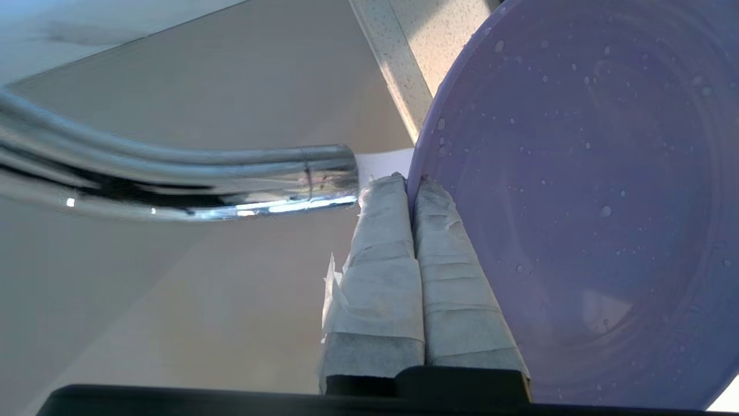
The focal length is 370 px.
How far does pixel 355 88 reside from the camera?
0.477m

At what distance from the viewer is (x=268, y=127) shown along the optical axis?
44.5cm

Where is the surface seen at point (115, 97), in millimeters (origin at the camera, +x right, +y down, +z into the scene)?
(-273, -120, 394)

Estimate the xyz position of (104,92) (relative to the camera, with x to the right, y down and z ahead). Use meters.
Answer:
(-0.283, -0.124, 0.390)

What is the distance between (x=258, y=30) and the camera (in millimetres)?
436

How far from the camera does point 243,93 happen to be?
0.435 m

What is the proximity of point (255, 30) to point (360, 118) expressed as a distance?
16.0 cm

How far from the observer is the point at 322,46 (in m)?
0.461

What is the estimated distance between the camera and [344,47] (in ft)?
1.537

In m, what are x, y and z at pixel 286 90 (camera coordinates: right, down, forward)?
(-0.102, -0.144, 0.450)

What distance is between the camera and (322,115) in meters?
0.463

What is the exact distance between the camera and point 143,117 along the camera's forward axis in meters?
0.403

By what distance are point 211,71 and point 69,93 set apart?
141mm

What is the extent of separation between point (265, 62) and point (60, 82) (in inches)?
8.18

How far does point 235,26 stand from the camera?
1.401ft
